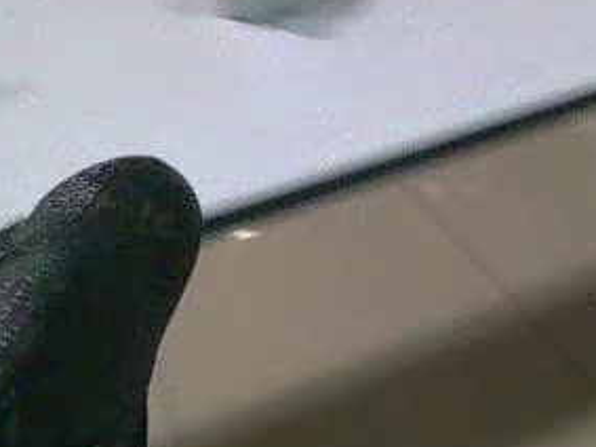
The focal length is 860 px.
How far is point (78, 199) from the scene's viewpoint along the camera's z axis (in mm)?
86

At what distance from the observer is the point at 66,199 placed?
0.09 metres

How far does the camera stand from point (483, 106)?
439mm

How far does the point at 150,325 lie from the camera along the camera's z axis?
0.302 feet

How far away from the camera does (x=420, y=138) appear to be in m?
0.42

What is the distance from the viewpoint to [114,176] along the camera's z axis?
3.64 inches

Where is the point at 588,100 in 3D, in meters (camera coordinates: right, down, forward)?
(0.158, -0.066, 0.443)

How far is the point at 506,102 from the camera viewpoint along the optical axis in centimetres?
43.7

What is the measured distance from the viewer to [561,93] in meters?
0.44

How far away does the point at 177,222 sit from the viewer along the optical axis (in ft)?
0.32
